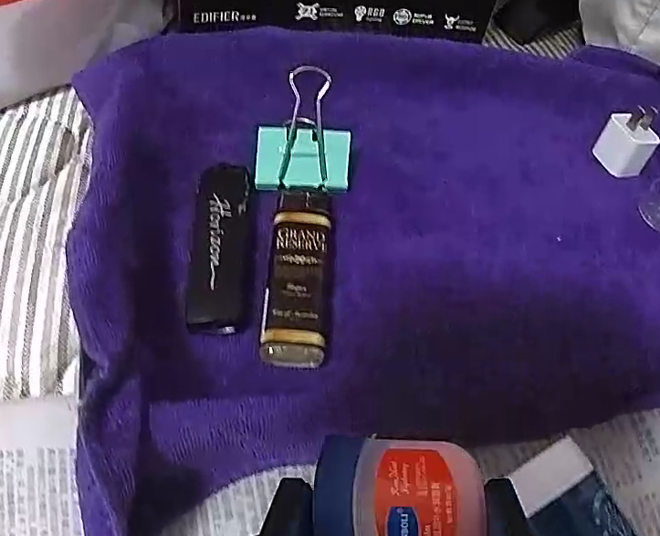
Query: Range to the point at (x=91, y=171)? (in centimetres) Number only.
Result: 20.7
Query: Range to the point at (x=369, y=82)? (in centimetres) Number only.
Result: 29.2
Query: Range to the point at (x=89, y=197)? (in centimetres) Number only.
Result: 19.6
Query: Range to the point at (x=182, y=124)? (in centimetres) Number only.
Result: 25.9
